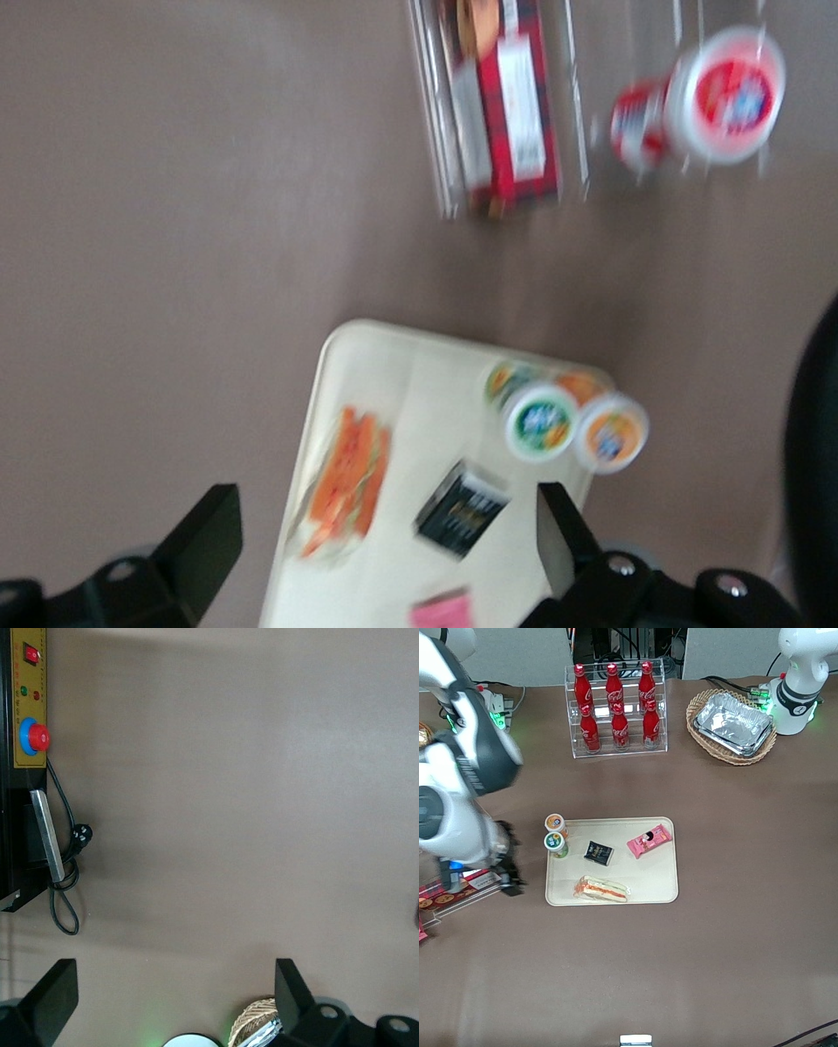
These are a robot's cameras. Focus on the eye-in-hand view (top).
[request] How far from the point at (425, 258) is the tray seen at (343, 378)? (Unit: cm) Round it. Write numbers in words.
[reply] twelve centimetres
[request] Compare the depth of the point at (671, 464) and the point at (249, 366); which is closer to the camera?
[reply] the point at (249, 366)
[request] The tray seen at (343, 378) — depth? (Unit: cm) Round it. Write numbers in words.
[reply] forty-three centimetres
